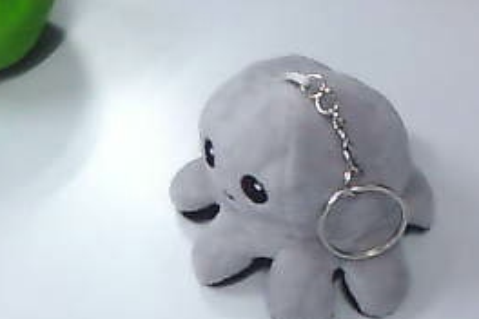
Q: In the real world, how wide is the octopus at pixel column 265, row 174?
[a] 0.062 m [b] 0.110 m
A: a
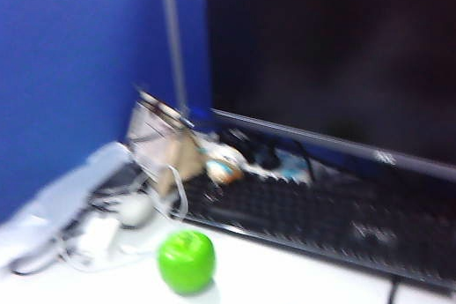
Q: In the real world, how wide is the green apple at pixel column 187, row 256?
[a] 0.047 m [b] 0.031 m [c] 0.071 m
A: c
